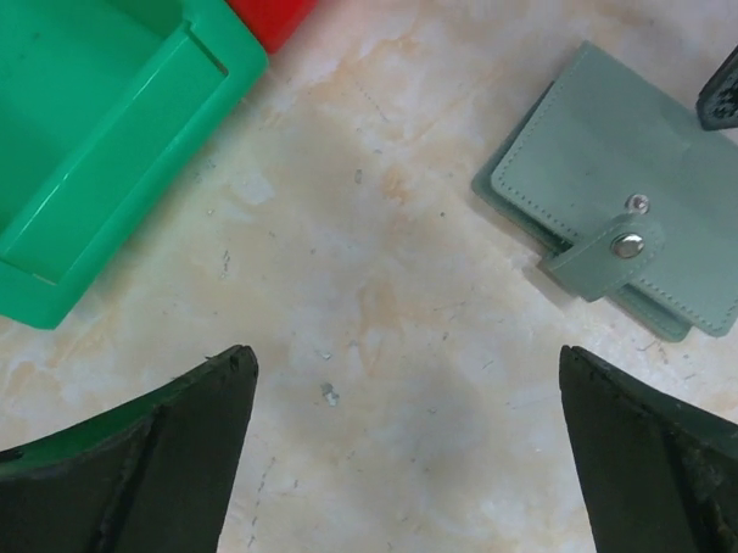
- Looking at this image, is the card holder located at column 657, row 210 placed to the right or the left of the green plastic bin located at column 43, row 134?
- right
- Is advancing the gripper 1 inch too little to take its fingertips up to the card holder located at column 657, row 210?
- yes
